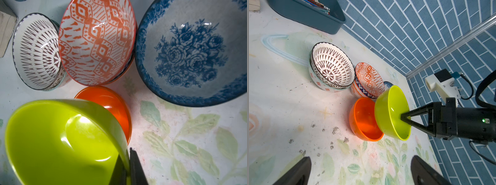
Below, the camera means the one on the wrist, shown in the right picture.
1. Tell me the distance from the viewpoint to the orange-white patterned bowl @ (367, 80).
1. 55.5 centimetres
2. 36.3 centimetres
2. 36.3 centimetres
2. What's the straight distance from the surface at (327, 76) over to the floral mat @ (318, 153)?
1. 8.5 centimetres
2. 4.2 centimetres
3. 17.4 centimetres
3. 17.4 centimetres
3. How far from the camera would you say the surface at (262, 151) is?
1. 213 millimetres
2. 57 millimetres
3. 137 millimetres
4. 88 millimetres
3. 137 millimetres
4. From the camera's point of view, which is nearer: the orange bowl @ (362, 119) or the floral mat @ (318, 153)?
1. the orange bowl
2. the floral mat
2. the floral mat
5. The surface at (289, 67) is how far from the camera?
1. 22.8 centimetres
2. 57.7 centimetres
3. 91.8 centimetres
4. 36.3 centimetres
1. 22.8 centimetres
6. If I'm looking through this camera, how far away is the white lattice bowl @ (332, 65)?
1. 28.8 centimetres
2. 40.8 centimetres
1. 28.8 centimetres
